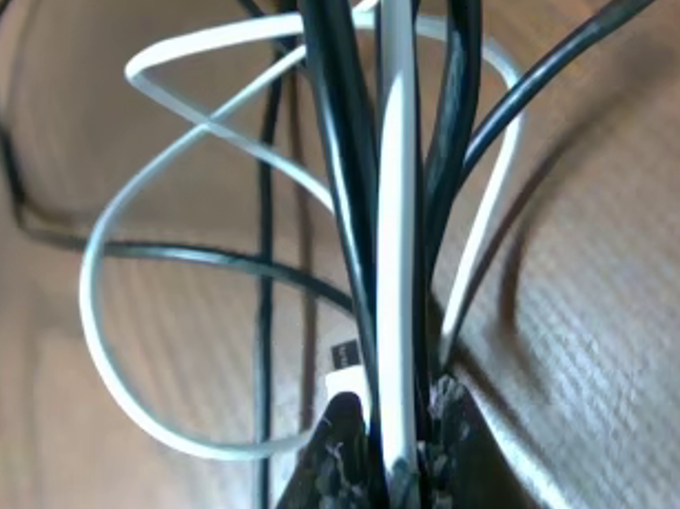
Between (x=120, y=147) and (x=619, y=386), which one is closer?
(x=619, y=386)

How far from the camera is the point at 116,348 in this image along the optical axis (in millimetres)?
266

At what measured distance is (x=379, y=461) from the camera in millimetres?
85

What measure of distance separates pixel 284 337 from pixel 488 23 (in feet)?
0.357

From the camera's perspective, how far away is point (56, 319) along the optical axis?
0.289 meters

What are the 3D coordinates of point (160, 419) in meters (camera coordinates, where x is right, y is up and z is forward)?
(-0.059, -0.054, 0.246)

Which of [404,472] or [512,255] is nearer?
[404,472]

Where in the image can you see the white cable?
(399, 136)

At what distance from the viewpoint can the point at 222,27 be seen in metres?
0.251

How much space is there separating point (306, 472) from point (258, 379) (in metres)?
0.152

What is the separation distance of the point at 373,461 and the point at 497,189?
0.369 ft

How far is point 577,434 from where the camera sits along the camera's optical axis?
6.51 inches

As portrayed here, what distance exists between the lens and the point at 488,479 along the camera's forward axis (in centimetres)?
7.1

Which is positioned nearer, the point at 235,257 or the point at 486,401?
the point at 486,401

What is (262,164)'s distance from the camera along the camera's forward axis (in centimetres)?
23.4

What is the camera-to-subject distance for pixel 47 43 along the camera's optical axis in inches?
12.58

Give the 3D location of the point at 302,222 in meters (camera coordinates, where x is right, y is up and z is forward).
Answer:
(-0.011, 0.010, 0.221)
